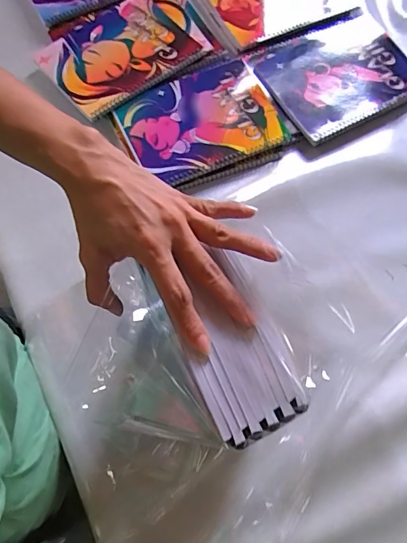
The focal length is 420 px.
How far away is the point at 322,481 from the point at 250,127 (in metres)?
0.429

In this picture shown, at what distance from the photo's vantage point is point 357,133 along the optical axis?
59.2 cm

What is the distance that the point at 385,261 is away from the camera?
0.544 m

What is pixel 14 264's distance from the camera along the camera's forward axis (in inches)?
19.50

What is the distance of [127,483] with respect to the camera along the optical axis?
431 millimetres

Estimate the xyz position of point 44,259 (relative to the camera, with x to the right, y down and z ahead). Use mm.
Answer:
(-192, -14, 494)

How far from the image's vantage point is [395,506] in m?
0.445

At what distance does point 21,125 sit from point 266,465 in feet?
1.295

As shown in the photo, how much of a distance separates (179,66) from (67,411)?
1.556ft

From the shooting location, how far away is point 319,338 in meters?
0.504

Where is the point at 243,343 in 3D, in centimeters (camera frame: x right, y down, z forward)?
(2.6, 5.0, 29.6)

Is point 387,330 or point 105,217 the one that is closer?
point 105,217

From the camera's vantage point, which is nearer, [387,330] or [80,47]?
[387,330]

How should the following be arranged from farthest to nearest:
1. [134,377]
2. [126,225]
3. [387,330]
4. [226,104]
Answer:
[226,104] → [387,330] → [134,377] → [126,225]

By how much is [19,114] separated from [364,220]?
429 mm

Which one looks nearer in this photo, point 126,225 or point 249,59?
point 126,225

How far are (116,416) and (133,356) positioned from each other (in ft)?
0.218

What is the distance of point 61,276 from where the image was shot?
0.488 meters

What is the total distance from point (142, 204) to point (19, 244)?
0.281 meters

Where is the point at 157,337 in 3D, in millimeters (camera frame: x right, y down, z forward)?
(-53, 73, 466)

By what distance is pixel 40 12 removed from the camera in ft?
1.986

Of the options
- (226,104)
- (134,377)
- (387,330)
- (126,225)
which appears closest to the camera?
(126,225)

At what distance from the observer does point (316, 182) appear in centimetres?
56.8
